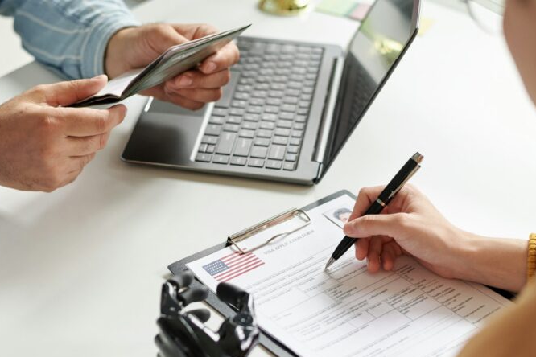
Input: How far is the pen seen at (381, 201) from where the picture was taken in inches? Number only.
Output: 47.8
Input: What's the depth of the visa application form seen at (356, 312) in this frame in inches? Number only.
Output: 44.9
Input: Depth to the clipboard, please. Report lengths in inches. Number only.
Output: 43.2
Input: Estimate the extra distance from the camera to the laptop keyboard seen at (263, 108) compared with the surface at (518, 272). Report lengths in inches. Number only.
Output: 10.4
